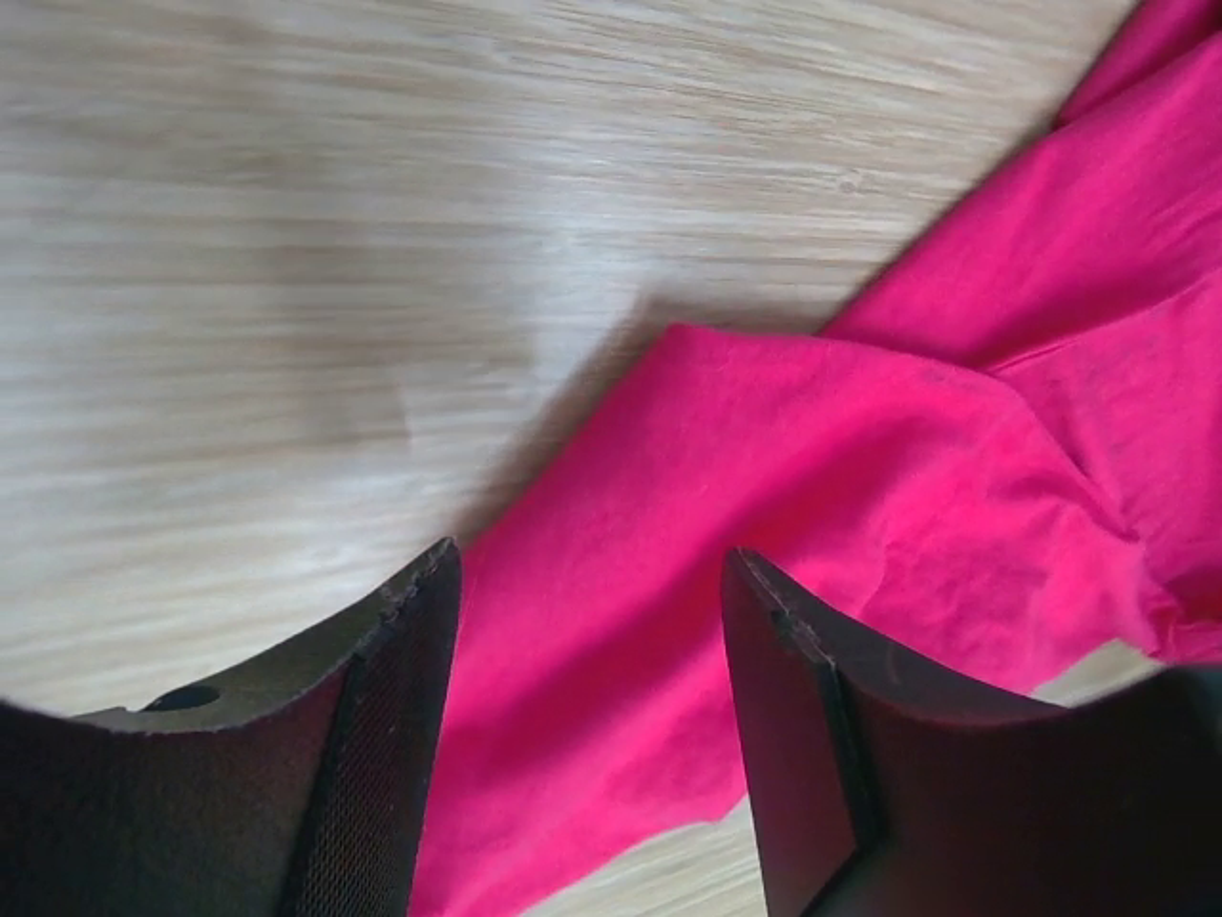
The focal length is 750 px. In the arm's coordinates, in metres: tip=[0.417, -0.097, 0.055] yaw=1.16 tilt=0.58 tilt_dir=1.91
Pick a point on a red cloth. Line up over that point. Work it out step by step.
Red cloth: pixel (982, 463)
Going straight down, the gripper lands at: (520, 460)
Offset right in the picture ≈ 0.159 m
Offset up in the picture ≈ -0.031 m
Picture right, in the arm's axes = (cos(yaw), sin(yaw)) = (cos(1.16), sin(1.16)) = (0.399, 0.917)
Picture up, in the arm's axes = (-sin(yaw), cos(yaw)) = (-0.917, 0.399)
Move = offset right × picture right + offset up × picture up = 0.159 × (0.399, 0.917) + (-0.031) × (-0.917, 0.399) = (0.092, 0.133) m
New position = tip + move = (0.417, -0.097) + (0.092, 0.133) = (0.509, 0.036) m
Length of the move = √(0.092² + 0.133²) = 0.162 m
Lined up before the move (within 0.02 m)? 0.162 ≥ 0.02, so no
